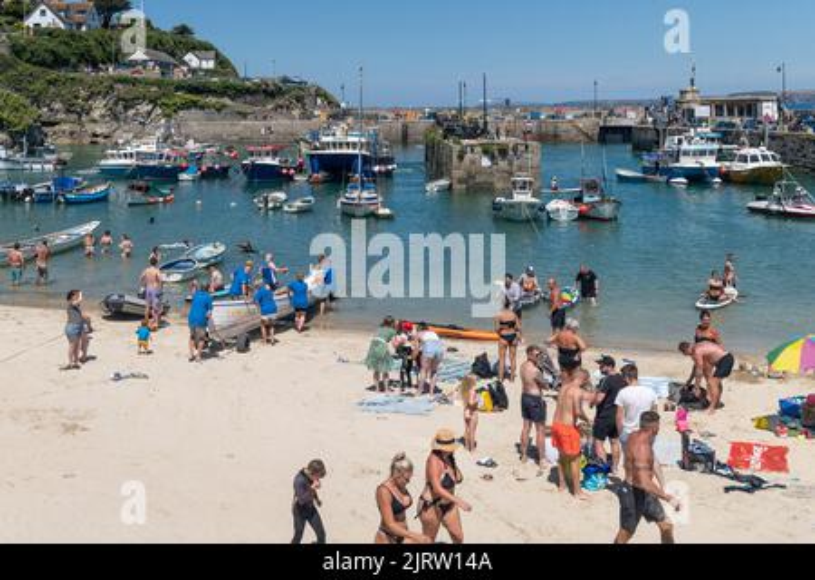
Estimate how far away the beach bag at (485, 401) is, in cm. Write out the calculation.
Edge pixels: (485, 388), (486, 412)
Physical size ~ 34.8 cm
Apparent size = sqrt((486 - 485)**2 + (412 - 388)**2) = 24 px
Focal length ~ 970 px
Depth = focal length * physical size / apparent size = 970 * 34.8 / 24 = 1406.5 cm
